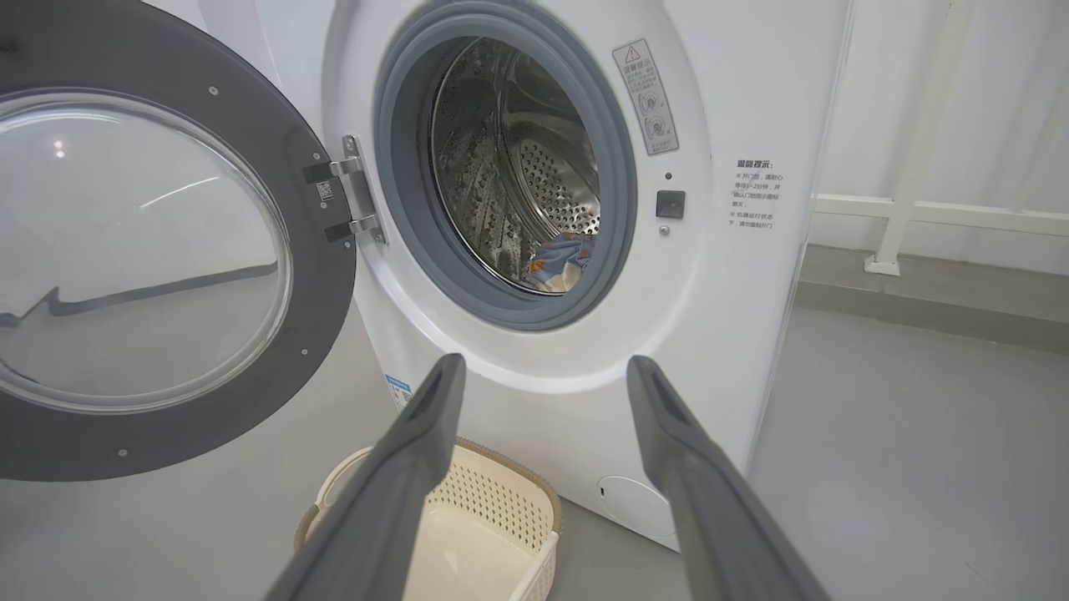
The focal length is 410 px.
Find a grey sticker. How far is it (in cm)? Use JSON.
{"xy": [632, 55], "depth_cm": 29.1}
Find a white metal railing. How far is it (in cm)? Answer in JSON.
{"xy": [904, 209], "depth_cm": 83.0}
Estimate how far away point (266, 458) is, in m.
0.74
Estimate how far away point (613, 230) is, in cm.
36.1
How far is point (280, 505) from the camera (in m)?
0.64
